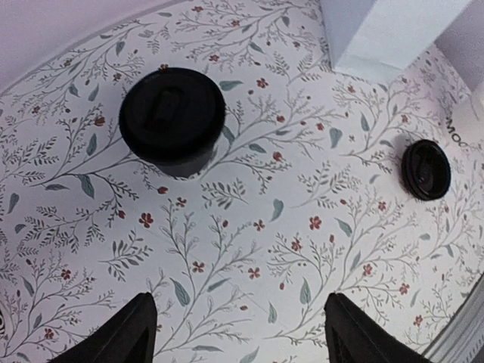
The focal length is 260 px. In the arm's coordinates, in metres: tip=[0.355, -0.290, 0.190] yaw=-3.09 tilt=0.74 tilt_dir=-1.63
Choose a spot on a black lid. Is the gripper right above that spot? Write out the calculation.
Black lid: pixel (172, 113)
Where the gripper would land: (223, 272)
Error right in the image ≈ -0.046 m
Error up in the image ≈ 0.125 m
Image right, in the arm's axes = (cos(yaw), sin(yaw)) = (cos(-3.09), sin(-3.09)) = (-0.999, -0.052)
Image up, in the arm's axes = (-sin(yaw), cos(yaw)) = (0.052, -0.999)
Move = error right × image right + error up × image up = -0.046 × (-0.999, -0.052) + 0.125 × (0.052, -0.999) = (0.052, -0.122) m
Target = tip + move = (0.355, -0.290) + (0.052, -0.122) = (0.407, -0.412) m
Distance to move = √(0.052² + (-0.122)²) = 0.133 m
Lined up (within 0.02 m)? 0.133 ≥ 0.02, so no
